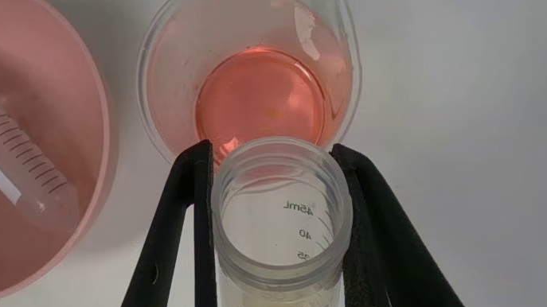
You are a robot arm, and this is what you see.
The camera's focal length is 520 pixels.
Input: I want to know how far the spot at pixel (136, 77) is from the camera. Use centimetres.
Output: 29.5cm
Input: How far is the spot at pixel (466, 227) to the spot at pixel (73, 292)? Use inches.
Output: 8.8in
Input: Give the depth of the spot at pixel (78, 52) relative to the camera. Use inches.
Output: 9.3in
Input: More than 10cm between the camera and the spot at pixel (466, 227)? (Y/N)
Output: Y
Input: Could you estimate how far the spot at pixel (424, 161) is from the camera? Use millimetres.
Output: 285mm
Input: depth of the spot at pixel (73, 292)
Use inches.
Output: 11.4in
